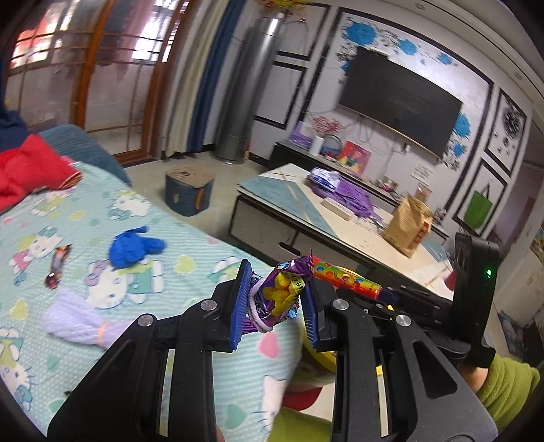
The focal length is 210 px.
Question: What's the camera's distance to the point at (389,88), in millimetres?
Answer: 1559mm.

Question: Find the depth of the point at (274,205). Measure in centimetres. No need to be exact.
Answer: Roughly 84cm.

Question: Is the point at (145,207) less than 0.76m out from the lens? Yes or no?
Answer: yes

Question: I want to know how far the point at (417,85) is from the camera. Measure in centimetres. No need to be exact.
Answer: Somewhere near 140cm.

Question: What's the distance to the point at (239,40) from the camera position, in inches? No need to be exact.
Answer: Depth: 68in.

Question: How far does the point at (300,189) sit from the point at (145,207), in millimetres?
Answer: The distance is about 835mm.

